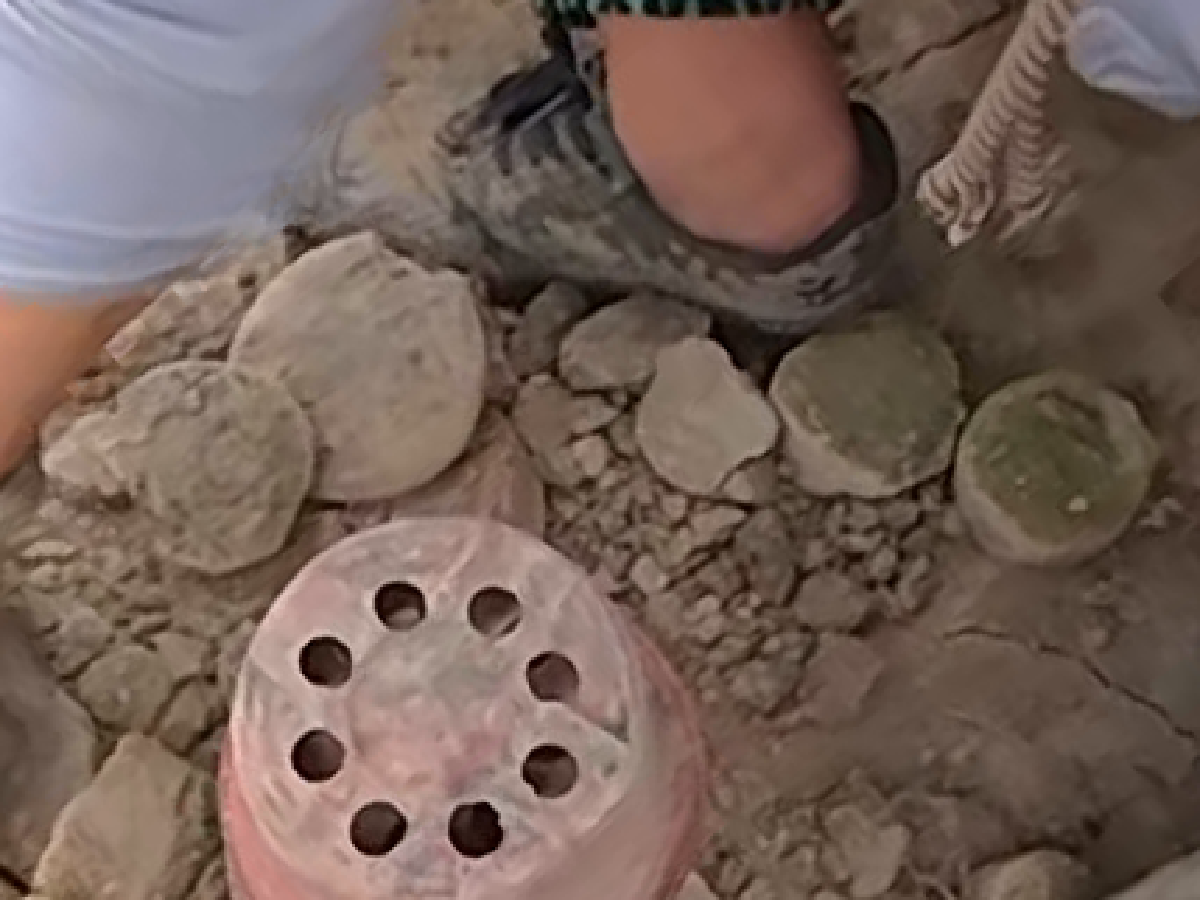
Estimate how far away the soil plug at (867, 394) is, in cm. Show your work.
Endpoints: (770, 403), (965, 403)
True size: about 7.3 cm
Apparent size = 965 - 770 = 195 px
Focal length: about 1640 px
Depth = focal length * true size / apparent size = 1640 * 7.3 / 195 = 61.4 cm
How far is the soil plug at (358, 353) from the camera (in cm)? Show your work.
Endpoints: (306, 250), (446, 471)
True size: about 9.2 cm
Apparent size = sqrt((446 - 306)^2 + (471 - 250)^2) = 262 px
Depth = focal length * true size / apparent size = 1640 * 9.2 / 262 = 57.6 cm
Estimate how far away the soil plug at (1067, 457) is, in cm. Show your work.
Endpoints: (952, 470), (1157, 470)
True size: about 7.7 cm
Apparent size = 1157 - 952 = 205 px
Depth = focal length * true size / apparent size = 1640 * 7.7 / 205 = 61.6 cm
